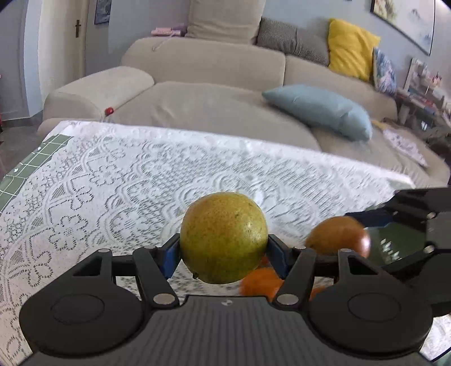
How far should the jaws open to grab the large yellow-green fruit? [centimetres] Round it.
6 cm
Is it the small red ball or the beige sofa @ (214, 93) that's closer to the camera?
The small red ball
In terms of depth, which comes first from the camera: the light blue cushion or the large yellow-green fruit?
The large yellow-green fruit
